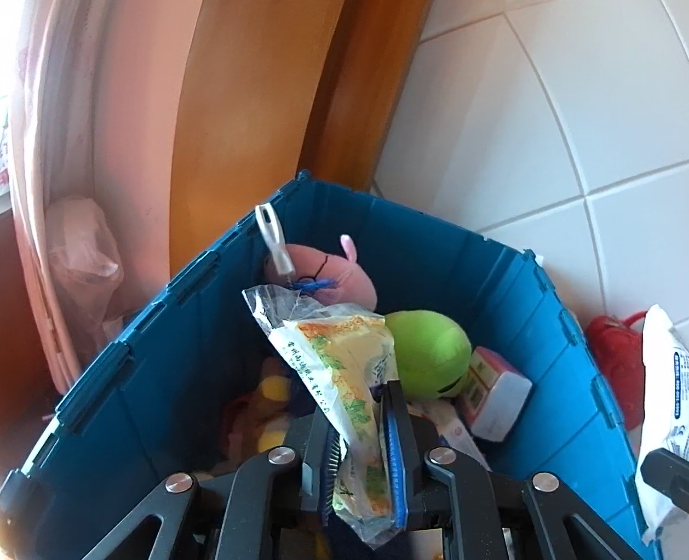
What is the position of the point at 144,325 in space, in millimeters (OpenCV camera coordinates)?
(-123, 26, 180)

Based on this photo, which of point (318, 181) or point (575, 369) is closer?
point (575, 369)

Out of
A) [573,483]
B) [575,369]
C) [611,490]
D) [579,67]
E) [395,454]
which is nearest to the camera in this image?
[395,454]

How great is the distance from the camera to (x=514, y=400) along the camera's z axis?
13.51 inches

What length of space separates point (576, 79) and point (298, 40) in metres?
0.53

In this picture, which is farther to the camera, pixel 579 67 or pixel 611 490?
pixel 579 67

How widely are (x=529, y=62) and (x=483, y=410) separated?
62.5 cm

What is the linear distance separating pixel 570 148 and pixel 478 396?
0.53m

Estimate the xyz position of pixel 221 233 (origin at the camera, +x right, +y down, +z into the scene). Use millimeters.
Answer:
(-261, -101, 680)

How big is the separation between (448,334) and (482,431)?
0.14m

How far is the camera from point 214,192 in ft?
2.10

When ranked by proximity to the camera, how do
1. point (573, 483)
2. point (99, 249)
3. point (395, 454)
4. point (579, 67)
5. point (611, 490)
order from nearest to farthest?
point (395, 454) → point (611, 490) → point (573, 483) → point (579, 67) → point (99, 249)

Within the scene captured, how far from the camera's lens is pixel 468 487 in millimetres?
61

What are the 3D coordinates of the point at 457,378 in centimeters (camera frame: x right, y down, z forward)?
(12.2, 10.6, 33.9)

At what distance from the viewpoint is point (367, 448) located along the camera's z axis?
9.4 centimetres

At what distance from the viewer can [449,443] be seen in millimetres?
286

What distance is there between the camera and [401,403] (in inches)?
3.92

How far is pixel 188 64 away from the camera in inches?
20.61

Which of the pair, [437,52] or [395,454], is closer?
[395,454]

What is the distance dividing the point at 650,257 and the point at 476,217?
454mm

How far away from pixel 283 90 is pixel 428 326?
45.3 centimetres

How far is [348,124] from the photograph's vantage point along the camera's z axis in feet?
1.83

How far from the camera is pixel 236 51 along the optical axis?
49.2cm
